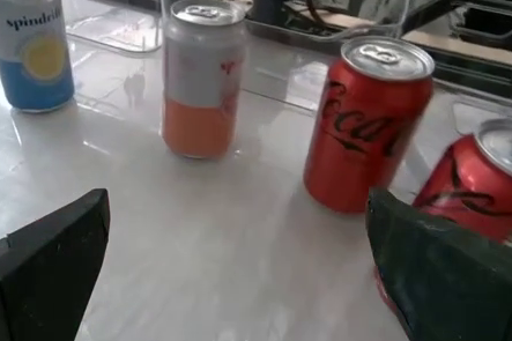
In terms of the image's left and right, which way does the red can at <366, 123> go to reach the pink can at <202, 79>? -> Left.
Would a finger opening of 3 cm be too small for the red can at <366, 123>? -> Yes.
